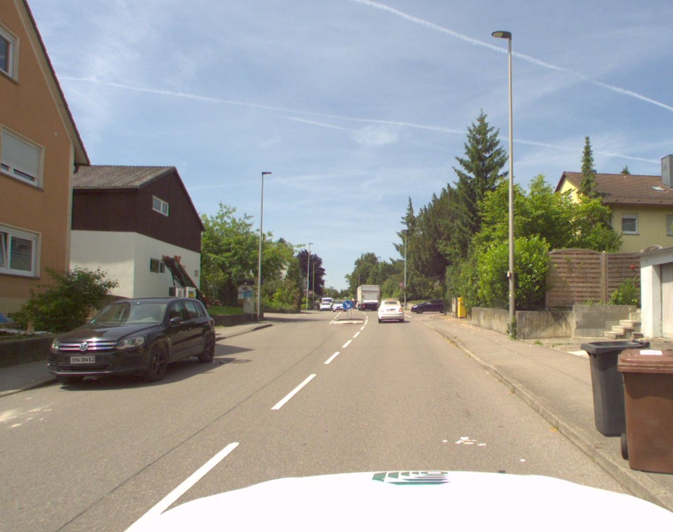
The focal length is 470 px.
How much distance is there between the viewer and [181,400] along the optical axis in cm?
747

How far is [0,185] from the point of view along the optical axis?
1494 centimetres

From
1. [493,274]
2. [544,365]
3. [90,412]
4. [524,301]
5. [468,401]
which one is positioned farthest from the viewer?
[493,274]

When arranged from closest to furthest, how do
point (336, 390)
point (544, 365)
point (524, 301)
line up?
1. point (336, 390)
2. point (544, 365)
3. point (524, 301)

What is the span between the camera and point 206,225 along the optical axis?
112ft

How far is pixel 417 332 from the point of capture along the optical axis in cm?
1995

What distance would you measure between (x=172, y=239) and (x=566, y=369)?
24.5 m

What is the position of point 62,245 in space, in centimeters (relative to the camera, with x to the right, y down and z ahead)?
(-922, -64, 1772)

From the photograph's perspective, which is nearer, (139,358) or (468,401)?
(468,401)

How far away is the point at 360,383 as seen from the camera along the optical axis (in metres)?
8.20

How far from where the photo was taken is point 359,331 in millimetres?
21231

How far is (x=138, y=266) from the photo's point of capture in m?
24.6

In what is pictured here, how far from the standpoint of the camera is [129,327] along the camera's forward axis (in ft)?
30.7

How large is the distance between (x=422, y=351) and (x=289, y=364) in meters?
3.79

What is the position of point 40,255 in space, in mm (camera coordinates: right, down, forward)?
(-9297, -271, 16616)

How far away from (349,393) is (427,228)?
2649cm

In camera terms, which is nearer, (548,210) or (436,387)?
(436,387)

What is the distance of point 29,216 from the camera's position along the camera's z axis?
16121 millimetres

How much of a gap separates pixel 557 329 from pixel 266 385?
389 inches

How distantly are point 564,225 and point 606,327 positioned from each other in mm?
6870

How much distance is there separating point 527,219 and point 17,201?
17349 mm

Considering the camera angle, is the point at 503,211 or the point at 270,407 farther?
the point at 503,211

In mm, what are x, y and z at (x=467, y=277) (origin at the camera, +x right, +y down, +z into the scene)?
(7933, 702, 26788)
